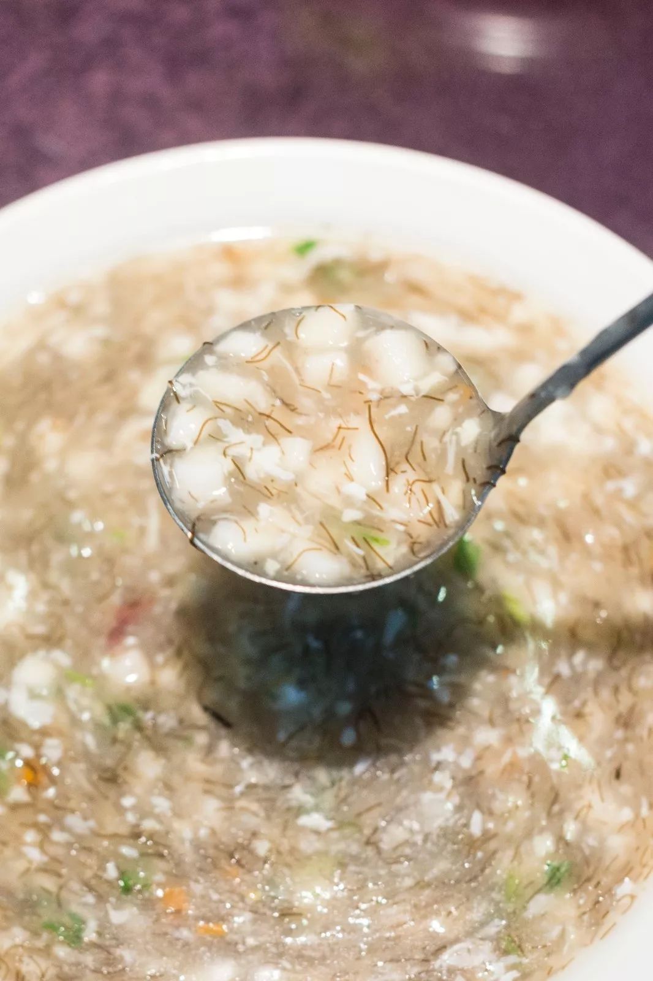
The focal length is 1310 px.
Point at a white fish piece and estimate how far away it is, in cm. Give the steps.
Position in the image: (228, 389)
Endpoints: (176, 377), (272, 400)
Apparent size = sqrt((272 - 176)**2 + (400 - 377)**2) = 99 px
Real size ~ 2.5 cm
Depth = focal length * real size / apparent size = 1310 * 2.5 / 99 = 33.1 cm
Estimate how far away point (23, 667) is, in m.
0.382
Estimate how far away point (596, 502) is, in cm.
39.9
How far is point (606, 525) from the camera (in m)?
0.397
